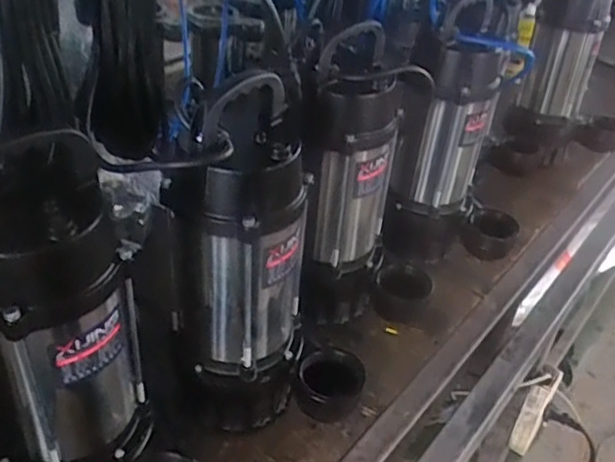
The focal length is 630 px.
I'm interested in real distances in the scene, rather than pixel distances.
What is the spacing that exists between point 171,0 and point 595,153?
925 mm

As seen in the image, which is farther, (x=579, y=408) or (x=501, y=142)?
(x=579, y=408)

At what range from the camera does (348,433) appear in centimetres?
73.4

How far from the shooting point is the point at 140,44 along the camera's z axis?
604 mm

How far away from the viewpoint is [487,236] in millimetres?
946

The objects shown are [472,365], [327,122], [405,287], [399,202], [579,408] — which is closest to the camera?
[327,122]

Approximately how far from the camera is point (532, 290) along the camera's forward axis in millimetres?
1017

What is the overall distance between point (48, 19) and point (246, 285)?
284 mm

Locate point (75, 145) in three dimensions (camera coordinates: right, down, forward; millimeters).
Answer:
(-171, -63, 467)

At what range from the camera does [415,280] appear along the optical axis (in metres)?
0.798

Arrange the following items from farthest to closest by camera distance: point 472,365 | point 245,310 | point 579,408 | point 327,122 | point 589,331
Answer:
point 589,331
point 579,408
point 472,365
point 327,122
point 245,310

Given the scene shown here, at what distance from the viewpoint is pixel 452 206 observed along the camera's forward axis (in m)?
0.922

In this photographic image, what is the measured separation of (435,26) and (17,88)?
1.692 feet

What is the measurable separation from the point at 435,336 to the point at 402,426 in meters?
0.169

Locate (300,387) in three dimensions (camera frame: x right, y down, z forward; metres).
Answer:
(-0.007, 0.162, 0.655)

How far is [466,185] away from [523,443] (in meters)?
0.471

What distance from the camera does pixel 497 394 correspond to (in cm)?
80.6

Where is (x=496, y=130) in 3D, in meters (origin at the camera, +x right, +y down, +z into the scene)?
(0.355, -0.188, 1.184)

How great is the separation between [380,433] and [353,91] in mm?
391

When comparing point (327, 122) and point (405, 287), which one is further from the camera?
point (405, 287)

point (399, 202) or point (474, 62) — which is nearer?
point (474, 62)

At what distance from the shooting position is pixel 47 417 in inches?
20.75

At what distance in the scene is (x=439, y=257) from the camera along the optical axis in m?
0.958
